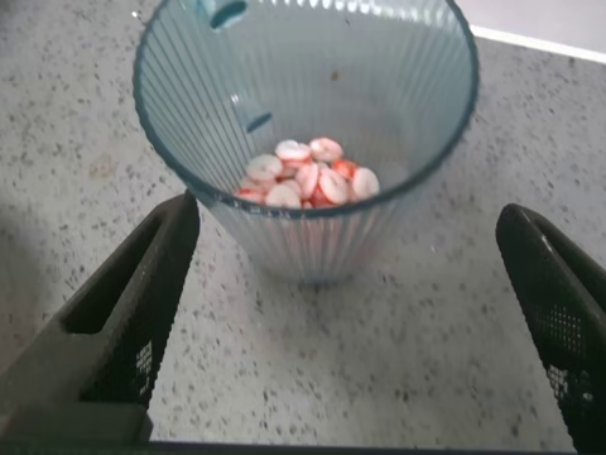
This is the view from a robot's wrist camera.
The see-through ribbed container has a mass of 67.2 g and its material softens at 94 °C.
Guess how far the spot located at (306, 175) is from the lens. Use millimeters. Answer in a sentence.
The spot located at (306, 175) sits about 185 mm away.

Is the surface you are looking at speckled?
Yes, it's speckled.

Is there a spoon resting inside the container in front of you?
No, there is no spoon in it.

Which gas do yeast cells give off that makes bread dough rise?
Carbon dioxide

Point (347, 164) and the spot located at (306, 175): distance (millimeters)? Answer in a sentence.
I'd say 21 mm.

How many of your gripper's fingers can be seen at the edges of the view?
Two gripper fingers can be seen.

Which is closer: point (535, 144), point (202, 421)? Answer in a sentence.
Point (202, 421) is in front.

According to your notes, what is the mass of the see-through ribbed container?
67.2 g

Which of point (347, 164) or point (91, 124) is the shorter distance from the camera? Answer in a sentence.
Point (347, 164) is closest.

